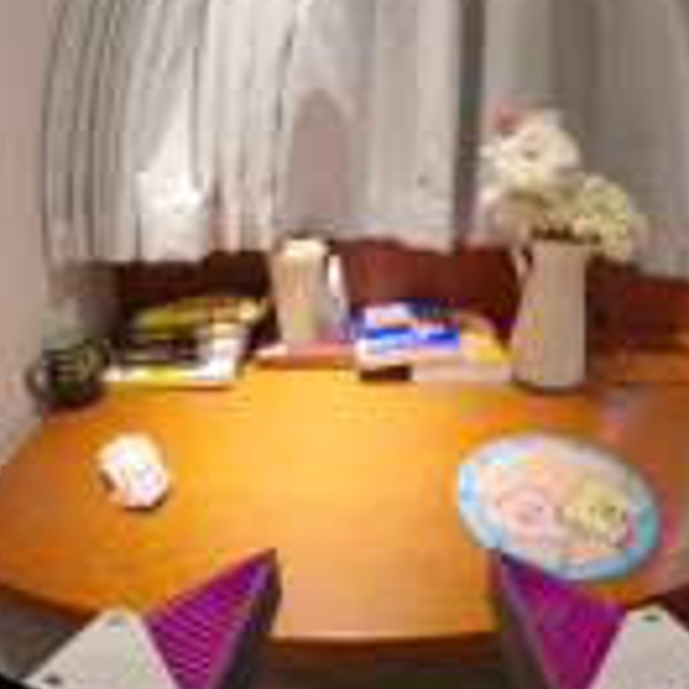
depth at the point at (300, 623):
30 cm
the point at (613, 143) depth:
64 cm
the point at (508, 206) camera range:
54 cm
